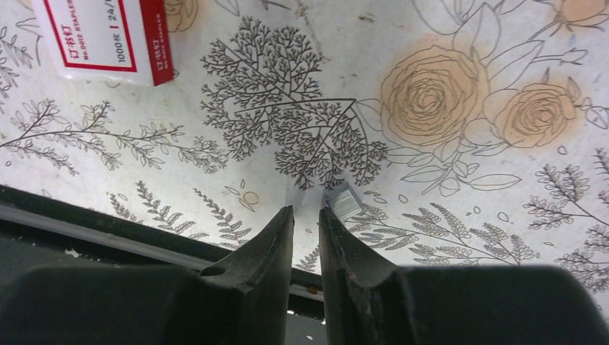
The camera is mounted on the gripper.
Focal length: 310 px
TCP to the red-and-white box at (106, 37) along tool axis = 21 mm
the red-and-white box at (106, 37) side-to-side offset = 67 mm to the left
